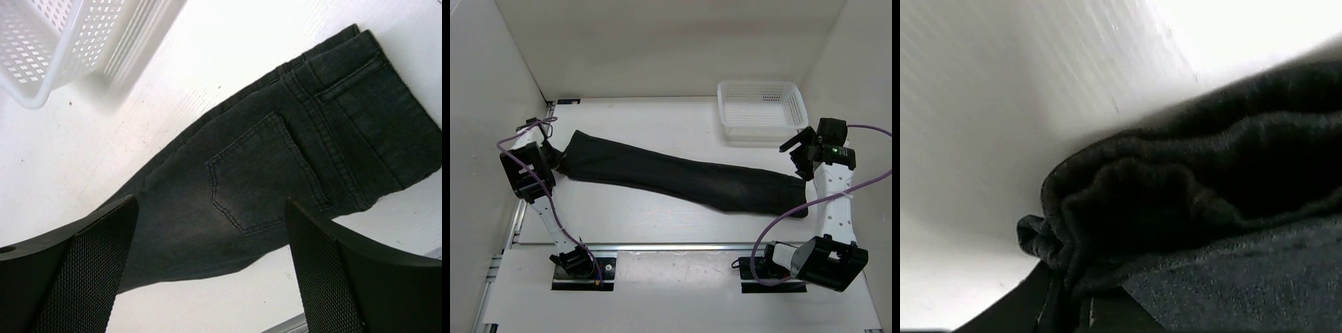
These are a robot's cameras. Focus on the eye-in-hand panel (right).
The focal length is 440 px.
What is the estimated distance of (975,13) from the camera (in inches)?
3.88

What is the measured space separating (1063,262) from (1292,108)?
0.08 meters

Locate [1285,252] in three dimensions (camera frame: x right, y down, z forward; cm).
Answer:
(5.2, 2.7, 14.0)

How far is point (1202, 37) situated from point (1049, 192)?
5.8cm

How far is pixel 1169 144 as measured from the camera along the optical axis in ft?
0.40

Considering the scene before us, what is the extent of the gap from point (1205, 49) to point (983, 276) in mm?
111

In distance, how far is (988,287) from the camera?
0.540ft

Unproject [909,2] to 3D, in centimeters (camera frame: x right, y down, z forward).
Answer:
(-4.6, -3.5, 9.6)

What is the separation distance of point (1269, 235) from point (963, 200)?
0.10 m

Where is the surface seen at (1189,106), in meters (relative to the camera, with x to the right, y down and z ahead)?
(0.019, -0.016, 0.122)

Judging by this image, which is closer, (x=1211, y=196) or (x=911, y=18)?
(x=911, y=18)

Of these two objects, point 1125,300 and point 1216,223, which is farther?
point 1216,223

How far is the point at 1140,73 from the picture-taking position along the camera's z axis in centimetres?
11.3

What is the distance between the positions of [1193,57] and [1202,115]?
0.66 inches

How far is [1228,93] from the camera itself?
0.393 ft

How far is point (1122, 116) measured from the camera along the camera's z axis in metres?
0.12

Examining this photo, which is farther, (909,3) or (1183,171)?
(1183,171)

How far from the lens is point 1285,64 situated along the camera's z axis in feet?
0.39

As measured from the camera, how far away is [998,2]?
0.321 ft

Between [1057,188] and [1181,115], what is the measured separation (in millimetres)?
41

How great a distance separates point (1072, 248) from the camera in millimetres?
130
